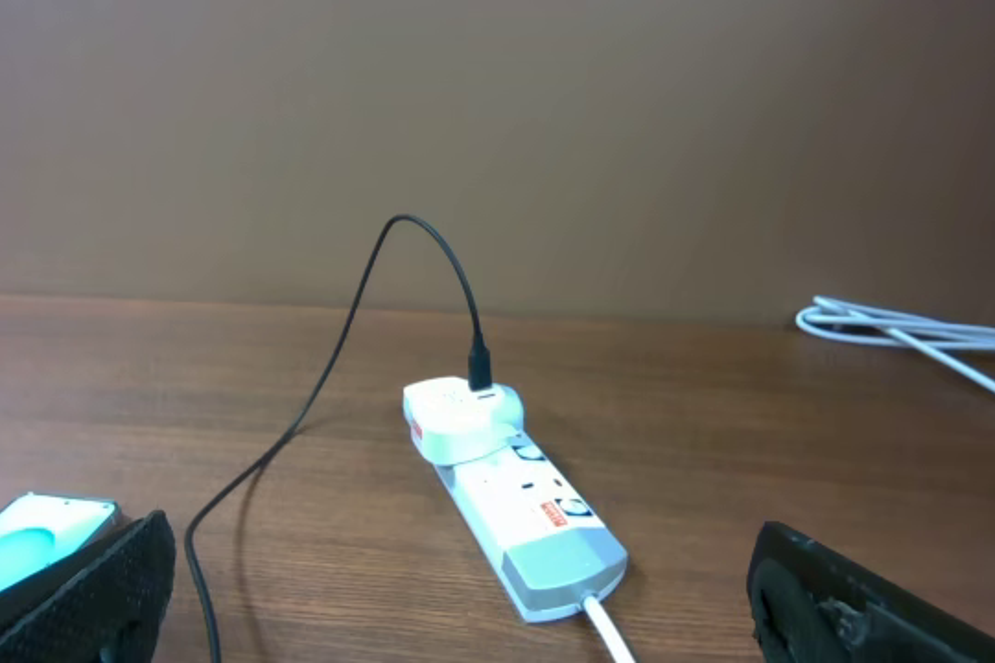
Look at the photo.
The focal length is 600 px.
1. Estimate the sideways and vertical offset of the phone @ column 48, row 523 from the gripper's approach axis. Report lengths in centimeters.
Left 23.9 cm and down 17.2 cm
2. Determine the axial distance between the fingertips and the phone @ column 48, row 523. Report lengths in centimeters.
18.9 cm
